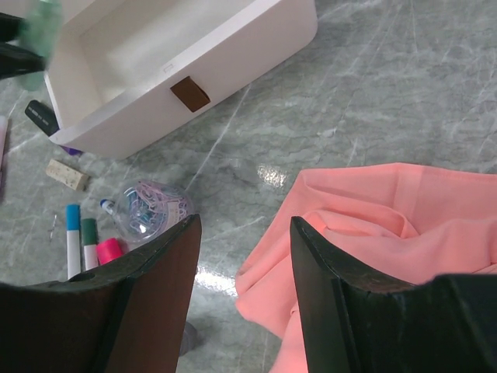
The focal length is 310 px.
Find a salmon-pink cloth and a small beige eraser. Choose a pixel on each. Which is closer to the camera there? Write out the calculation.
Salmon-pink cloth: pixel (388, 225), depth ≈ 24.6 cm
Small beige eraser: pixel (67, 174), depth ≈ 35.4 cm
Depths: 24.6 < 35.4
Closer: salmon-pink cloth
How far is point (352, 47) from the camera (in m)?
0.29
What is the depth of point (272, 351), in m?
0.28
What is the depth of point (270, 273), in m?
0.26
